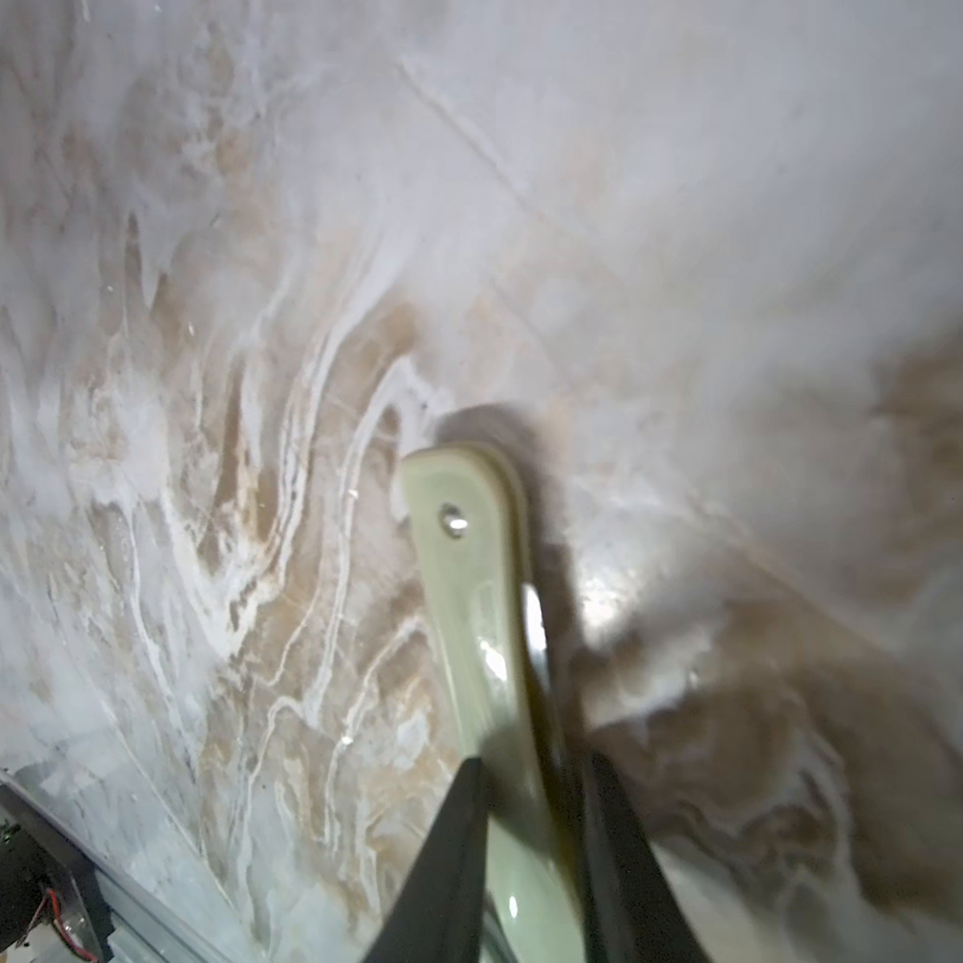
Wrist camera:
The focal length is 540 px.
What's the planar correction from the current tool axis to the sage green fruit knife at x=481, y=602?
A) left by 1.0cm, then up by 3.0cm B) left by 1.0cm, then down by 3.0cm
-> A)
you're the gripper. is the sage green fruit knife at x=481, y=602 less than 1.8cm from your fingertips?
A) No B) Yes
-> A)
